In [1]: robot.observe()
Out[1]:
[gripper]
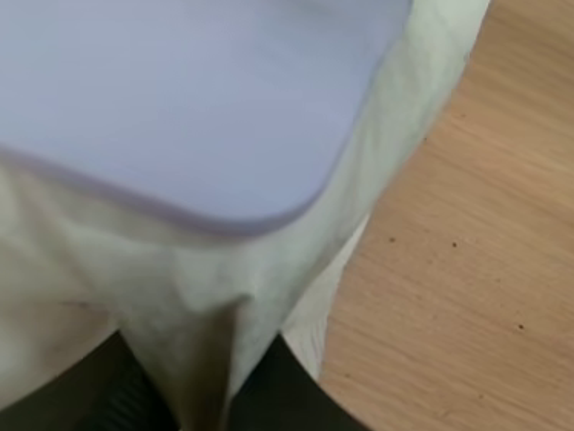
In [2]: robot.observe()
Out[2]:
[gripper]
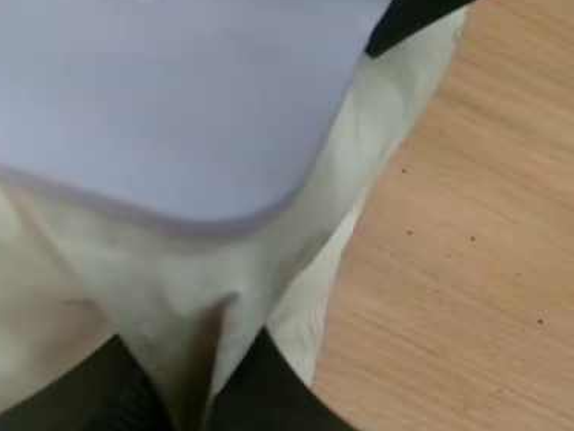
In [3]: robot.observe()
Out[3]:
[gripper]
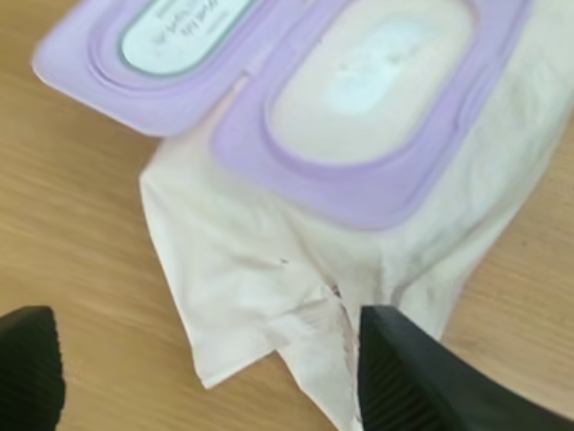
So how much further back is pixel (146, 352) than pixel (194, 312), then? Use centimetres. 3.3 centimeters
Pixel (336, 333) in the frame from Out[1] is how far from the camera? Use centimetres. 17.3 centimeters
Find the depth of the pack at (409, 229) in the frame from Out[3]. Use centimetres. 17.3 centimeters
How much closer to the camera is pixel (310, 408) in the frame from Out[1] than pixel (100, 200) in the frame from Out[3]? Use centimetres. 16.8 centimeters
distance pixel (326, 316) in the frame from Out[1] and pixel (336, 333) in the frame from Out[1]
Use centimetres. 0.6 centimeters
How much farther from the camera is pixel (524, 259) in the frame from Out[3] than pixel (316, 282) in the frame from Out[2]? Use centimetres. 7.4 centimeters
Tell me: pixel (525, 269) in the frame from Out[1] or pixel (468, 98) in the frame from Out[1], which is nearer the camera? pixel (525, 269) in the frame from Out[1]
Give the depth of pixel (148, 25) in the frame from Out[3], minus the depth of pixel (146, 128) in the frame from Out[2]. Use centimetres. 11.4 centimeters
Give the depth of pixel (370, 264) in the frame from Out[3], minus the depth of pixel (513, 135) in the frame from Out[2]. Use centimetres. -6.4 centimeters
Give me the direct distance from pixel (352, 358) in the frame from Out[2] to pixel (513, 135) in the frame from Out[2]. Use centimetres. 12.1 centimeters
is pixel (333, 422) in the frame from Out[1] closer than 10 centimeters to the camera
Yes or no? yes
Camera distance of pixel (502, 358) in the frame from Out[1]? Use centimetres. 19.1 centimeters
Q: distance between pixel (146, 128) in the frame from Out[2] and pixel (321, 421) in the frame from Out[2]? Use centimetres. 5.2 centimeters
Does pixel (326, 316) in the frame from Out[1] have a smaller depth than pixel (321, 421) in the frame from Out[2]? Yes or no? no
